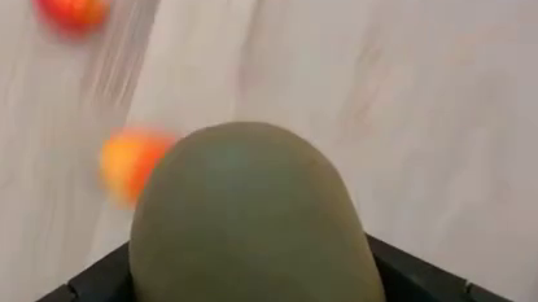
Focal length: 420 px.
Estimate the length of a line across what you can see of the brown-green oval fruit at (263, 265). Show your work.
Physical size ~ 4.7 cm
Endpoints: (131, 265), (375, 265)
Apparent size = 375 - 131 = 244 px
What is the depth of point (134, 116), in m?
0.200
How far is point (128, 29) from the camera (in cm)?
20.4
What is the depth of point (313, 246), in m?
0.074
